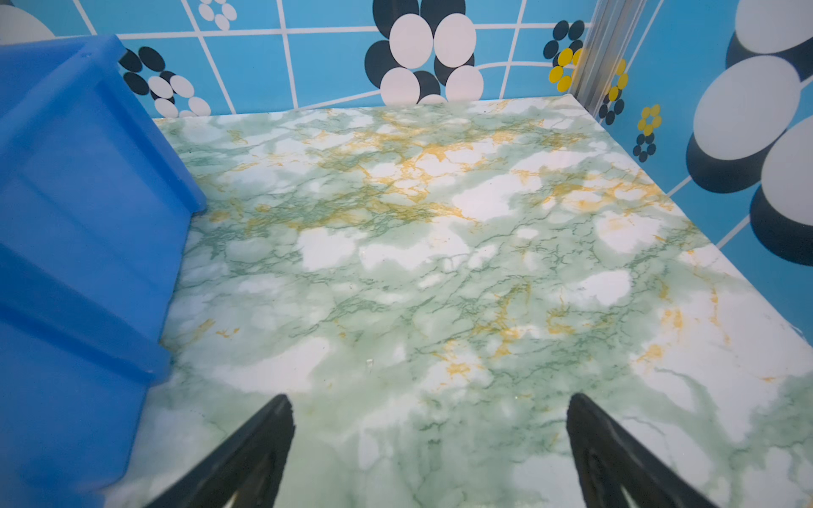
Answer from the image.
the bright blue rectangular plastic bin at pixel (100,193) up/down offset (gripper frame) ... up: 4.4 cm
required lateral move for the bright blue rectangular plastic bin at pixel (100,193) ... left
